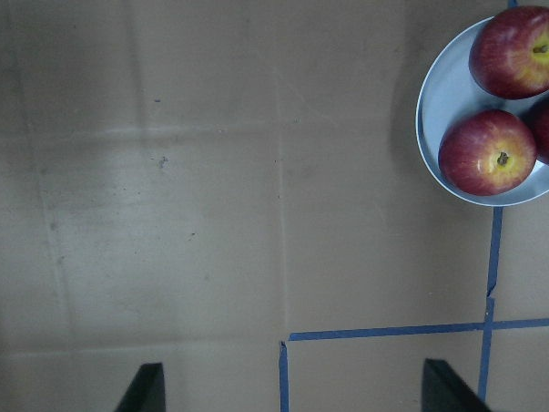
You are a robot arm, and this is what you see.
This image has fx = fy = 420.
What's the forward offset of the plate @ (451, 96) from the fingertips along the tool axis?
277 millimetres
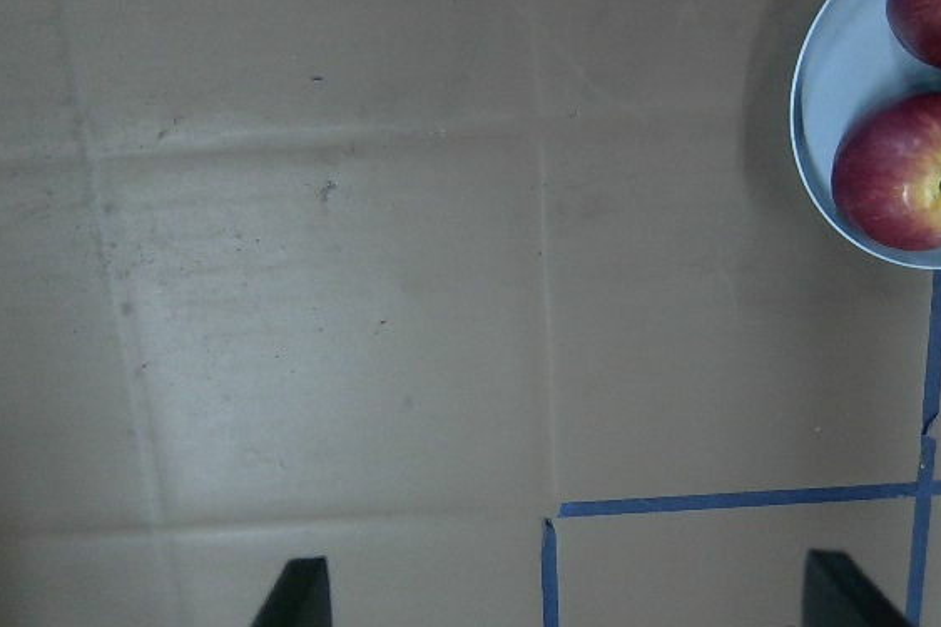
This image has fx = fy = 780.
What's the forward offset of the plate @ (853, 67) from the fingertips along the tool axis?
277 millimetres
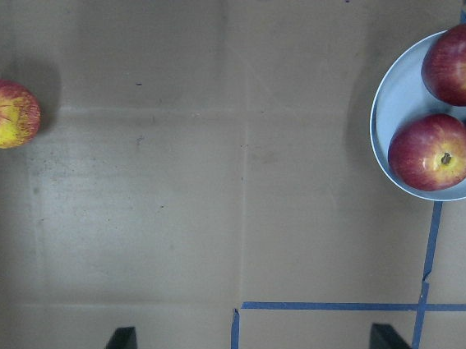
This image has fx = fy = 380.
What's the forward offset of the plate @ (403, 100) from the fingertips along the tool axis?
276 millimetres
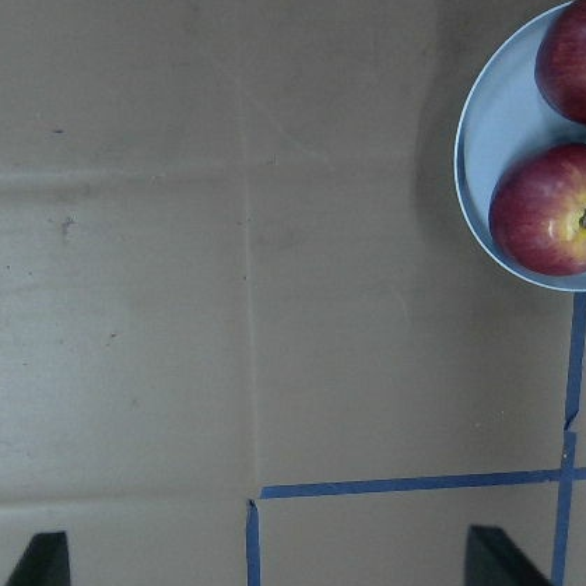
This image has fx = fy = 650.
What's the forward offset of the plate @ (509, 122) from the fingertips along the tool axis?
277 millimetres
